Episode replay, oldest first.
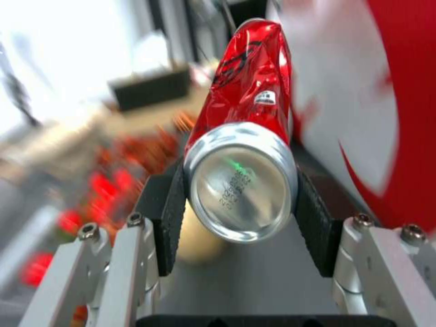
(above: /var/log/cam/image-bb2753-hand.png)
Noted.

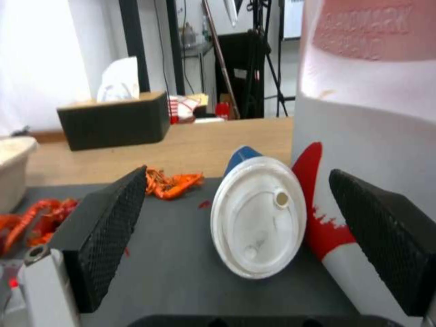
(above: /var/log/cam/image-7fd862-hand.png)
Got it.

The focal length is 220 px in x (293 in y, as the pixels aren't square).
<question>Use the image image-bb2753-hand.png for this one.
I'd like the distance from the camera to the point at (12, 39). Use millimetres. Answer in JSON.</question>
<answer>{"result_mm": 766}</answer>
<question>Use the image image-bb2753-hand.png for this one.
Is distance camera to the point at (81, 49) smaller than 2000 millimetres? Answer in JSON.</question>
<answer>{"result": true}</answer>
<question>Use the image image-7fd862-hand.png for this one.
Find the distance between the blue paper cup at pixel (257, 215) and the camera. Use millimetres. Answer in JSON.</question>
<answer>{"result_mm": 209}</answer>
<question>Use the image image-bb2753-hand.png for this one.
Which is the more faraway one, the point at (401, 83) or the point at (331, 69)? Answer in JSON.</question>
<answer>{"result": "point at (331, 69)"}</answer>
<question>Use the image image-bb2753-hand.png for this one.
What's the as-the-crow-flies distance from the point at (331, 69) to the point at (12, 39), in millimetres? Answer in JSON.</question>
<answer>{"result_mm": 1028}</answer>
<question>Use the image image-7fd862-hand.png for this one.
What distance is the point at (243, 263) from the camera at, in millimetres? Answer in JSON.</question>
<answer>{"result_mm": 212}</answer>
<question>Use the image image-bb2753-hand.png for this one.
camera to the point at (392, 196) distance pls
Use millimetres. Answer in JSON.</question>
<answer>{"result_mm": 211}</answer>
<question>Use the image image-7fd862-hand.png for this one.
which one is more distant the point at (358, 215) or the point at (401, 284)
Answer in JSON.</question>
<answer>{"result": "point at (358, 215)"}</answer>
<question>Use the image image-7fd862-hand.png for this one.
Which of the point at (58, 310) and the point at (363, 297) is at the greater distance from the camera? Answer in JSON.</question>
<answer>{"result": "point at (363, 297)"}</answer>
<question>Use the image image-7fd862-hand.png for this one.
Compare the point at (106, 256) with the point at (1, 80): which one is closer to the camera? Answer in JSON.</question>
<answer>{"result": "point at (106, 256)"}</answer>
